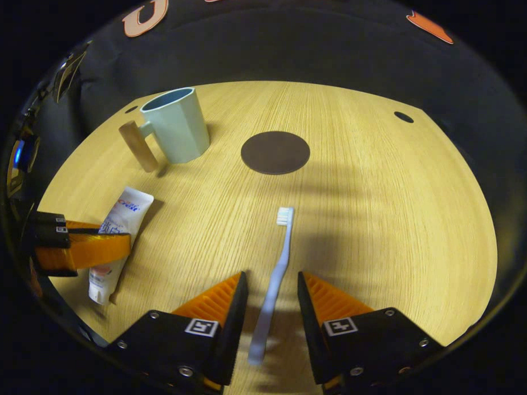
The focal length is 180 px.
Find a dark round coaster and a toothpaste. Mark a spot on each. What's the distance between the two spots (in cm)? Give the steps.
Dark round coaster: at (274, 152), depth ≈ 22.7 cm
Toothpaste: at (122, 222), depth ≈ 14.3 cm
Difference in the image plane ≈ 18.7 cm
Depth difference = 22.7 − 14.3 = 8.4 cm
Straight-line distance = √(difference in the image plane² + depth difference²) = √(18.7² + 8.4²) = 20.5 cm
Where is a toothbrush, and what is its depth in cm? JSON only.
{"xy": [284, 220], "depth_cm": 16.8}
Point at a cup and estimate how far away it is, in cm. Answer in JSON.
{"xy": [173, 112], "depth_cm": 16.2}
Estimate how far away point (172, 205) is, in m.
0.186
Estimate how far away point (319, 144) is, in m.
0.237
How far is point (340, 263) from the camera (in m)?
0.143
